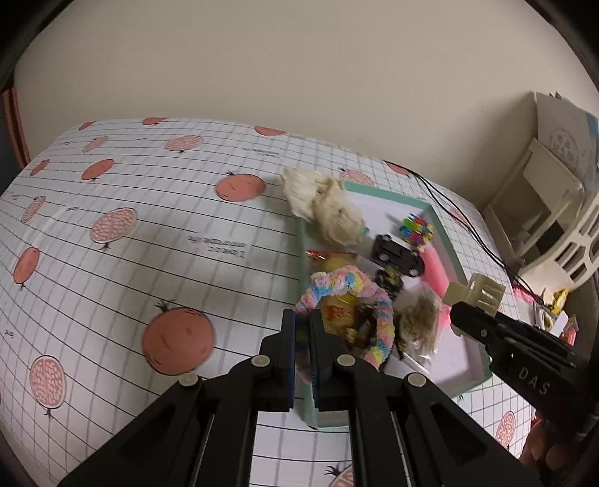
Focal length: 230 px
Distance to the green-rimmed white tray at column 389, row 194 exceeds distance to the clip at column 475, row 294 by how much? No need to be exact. 199 mm
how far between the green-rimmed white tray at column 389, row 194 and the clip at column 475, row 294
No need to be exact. 236 mm
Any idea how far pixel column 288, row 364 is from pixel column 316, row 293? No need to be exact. 53 mm
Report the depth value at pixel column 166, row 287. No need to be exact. 200 mm
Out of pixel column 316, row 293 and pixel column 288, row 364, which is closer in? Pixel column 288, row 364
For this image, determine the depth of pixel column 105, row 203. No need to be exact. 238 mm
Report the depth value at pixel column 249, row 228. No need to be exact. 265 mm
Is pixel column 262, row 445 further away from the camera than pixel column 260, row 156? No
